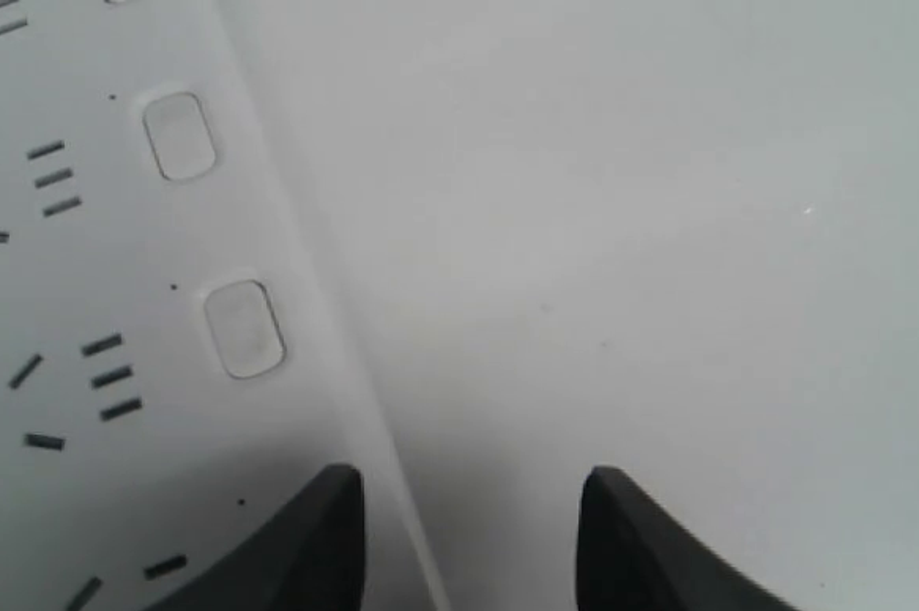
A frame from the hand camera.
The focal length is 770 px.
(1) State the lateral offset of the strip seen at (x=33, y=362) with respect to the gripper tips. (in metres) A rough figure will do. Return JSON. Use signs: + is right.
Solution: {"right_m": -0.08}
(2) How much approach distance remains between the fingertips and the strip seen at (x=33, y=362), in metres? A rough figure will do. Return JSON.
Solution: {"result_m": 0.03}
